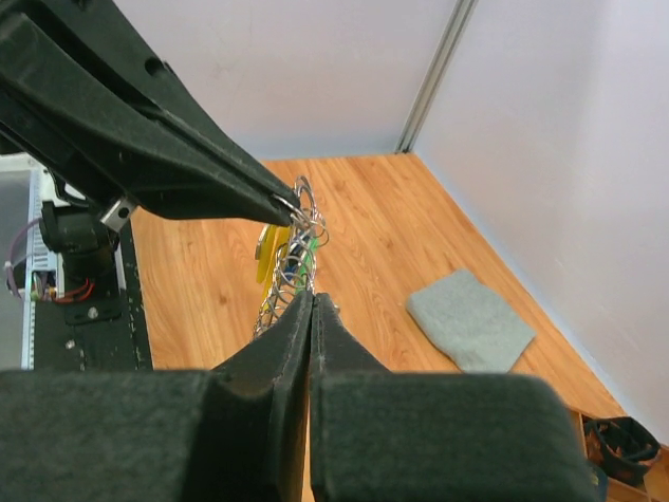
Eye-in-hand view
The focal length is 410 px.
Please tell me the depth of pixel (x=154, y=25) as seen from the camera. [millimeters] 687 millimeters
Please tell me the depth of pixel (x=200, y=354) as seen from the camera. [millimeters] 580 millimeters
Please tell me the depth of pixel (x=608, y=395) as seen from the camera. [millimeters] 707 millimeters
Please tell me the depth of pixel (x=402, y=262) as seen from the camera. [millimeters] 804 millimeters
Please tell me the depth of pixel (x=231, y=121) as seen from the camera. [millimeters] 876 millimeters
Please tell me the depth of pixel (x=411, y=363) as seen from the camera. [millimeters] 657 millimeters
